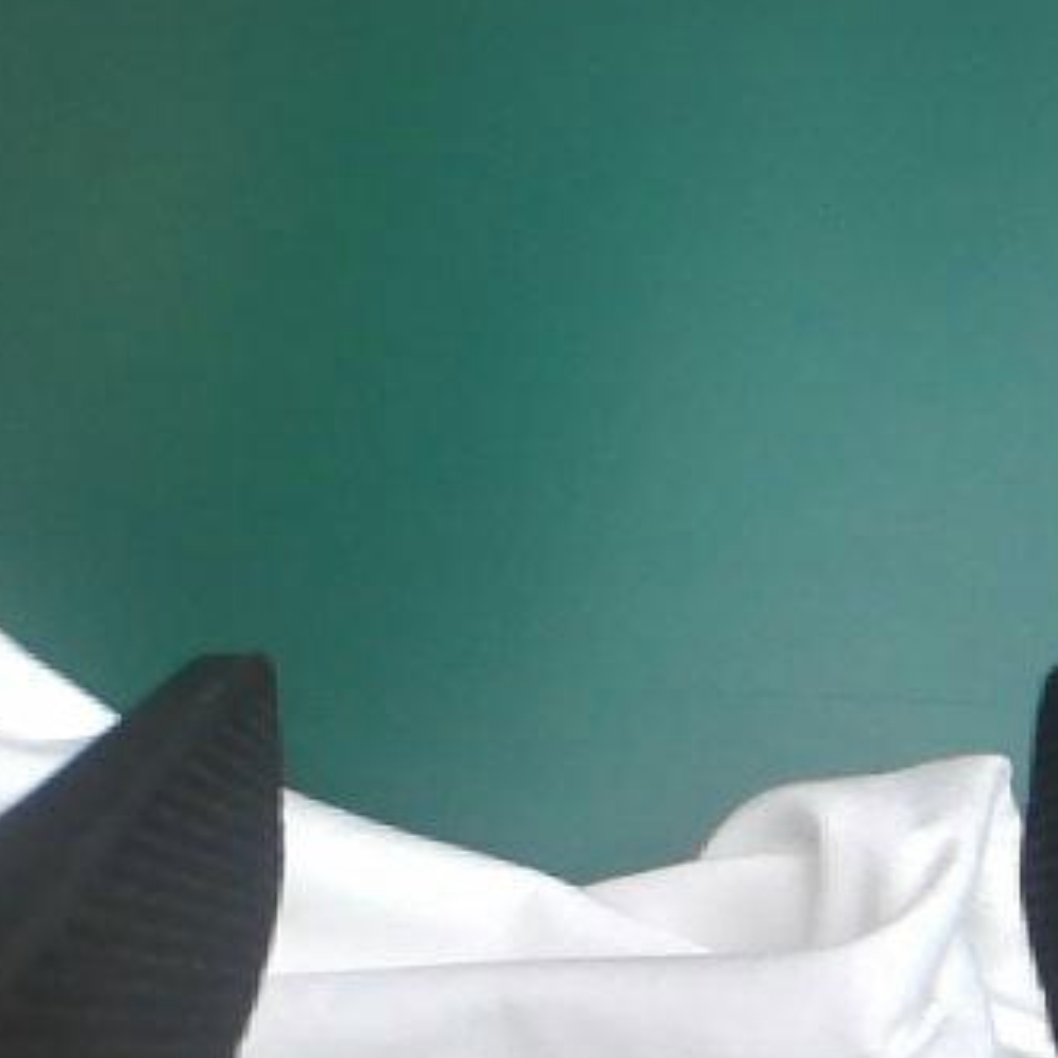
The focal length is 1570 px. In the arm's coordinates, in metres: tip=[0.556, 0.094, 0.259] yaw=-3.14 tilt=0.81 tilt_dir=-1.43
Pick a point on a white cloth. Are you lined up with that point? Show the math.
White cloth: at (791, 1014)
Where the gripper would land if it went straight down: (771, 958)
Error right in the image ≈ 0.004 m
Error up in the image ≈ -0.010 m
Image right, in the arm's axes = (cos(yaw), sin(yaw)) = (cos(-3.14), sin(-3.14)) = (-1.000, -0.002)
Image up, in the arm's axes = (-sin(yaw), cos(yaw)) = (0.002, -1.000)
Move = error right · image right + error up · image up = 0.004 · (-1.000, -0.002) + (-0.010) · (0.002, -1.000) = (-0.004, 0.010) m
Target = tip + move = (0.556, 0.094) + (-0.004, 0.010) = (0.552, 0.104) m
Length of the move = √((-0.004)² + 0.010²) = 0.011 m
Lined up (within 0.02 m)? 0.011 < 0.02, so yes
